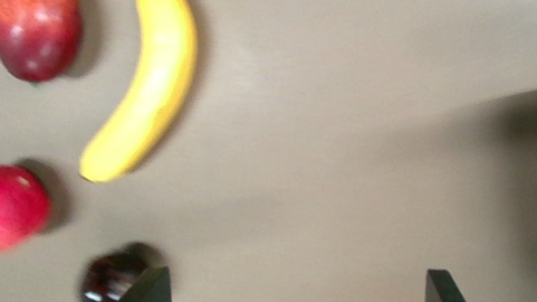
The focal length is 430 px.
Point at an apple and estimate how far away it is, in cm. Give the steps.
Pixel: (7, 204)
Endpoints: (7, 166), (7, 248)
Span in pixels = 248 − 166 = 82 px
Actual span ≈ 7.0 cm
Depth = focal length × actual span / span in pixels = 430 × 7.0 / 82 = 36.7 cm
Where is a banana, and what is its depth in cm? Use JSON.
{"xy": [151, 103], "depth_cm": 34.2}
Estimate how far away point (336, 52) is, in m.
0.353
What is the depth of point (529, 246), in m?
0.362
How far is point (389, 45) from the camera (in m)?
0.347
